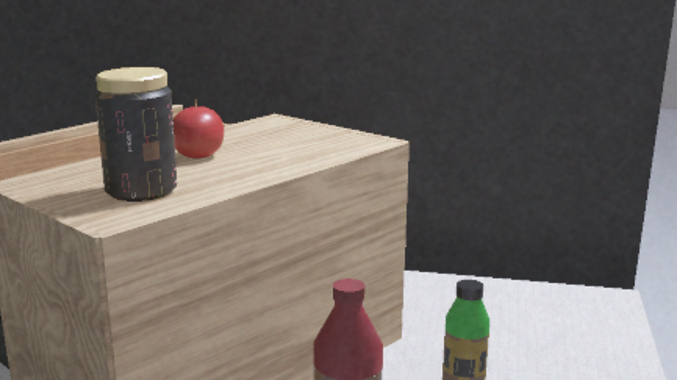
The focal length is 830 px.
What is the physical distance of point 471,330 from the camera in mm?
957

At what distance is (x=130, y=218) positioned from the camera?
789mm

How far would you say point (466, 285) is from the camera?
0.964 meters

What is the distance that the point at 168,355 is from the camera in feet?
2.714

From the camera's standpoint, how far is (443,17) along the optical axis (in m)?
1.327

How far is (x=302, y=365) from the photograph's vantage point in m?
0.990

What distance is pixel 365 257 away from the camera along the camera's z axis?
1.034 metres

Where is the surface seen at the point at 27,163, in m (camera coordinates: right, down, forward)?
(-0.438, -0.039, 1.135)

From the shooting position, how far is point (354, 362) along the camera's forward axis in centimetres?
78.3

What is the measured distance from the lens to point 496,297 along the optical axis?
4.132 feet
